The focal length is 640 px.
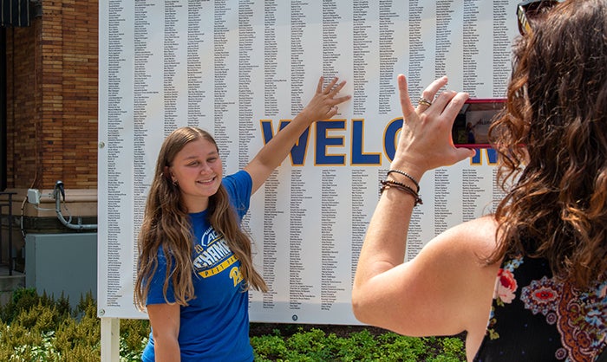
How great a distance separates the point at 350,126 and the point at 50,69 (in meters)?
6.85

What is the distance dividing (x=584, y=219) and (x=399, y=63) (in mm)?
2047

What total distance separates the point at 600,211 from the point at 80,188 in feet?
28.1

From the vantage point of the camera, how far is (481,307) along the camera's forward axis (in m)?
1.15

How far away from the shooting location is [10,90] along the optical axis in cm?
954

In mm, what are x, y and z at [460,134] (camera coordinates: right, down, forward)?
(437, -130, 1799)

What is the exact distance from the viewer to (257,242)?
10.3 ft

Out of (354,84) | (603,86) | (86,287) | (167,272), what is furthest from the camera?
(86,287)

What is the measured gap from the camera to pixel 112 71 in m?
3.29

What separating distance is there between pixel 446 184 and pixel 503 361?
6.22ft

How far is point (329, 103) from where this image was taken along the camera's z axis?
9.78 ft

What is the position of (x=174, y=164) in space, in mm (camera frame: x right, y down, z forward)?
(-532, -70, 2660)

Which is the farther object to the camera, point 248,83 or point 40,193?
point 40,193

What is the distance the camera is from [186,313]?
2555 mm

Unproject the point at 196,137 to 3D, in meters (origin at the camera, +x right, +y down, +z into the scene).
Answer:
(-0.45, -0.18, 2.69)

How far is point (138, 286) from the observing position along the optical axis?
2523mm

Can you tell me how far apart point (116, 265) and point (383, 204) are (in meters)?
2.26

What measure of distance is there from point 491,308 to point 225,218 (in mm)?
1714

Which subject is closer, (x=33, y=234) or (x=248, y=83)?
(x=248, y=83)

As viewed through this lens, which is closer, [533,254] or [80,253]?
[533,254]

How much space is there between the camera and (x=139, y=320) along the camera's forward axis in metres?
5.85

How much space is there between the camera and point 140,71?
327 cm

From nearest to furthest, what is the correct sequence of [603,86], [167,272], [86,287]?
[603,86], [167,272], [86,287]
